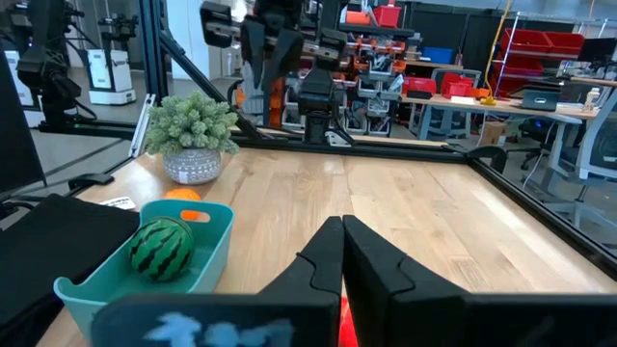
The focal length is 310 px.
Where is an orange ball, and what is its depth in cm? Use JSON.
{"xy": [185, 192], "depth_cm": 41.8}
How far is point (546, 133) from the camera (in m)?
2.652
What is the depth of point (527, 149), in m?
3.038
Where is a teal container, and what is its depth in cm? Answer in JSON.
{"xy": [114, 280], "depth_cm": 28.3}
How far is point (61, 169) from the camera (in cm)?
228.7
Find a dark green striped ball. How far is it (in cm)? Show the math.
Position in the image: (161, 245)
Edges: (161, 218), (161, 280)
Apparent size = 280 - 218 = 62 px
Actual size ≈ 5.8 cm
Depth = focal length · actual size / apparent size = 310 · 5.8 / 62 = 29.0 cm
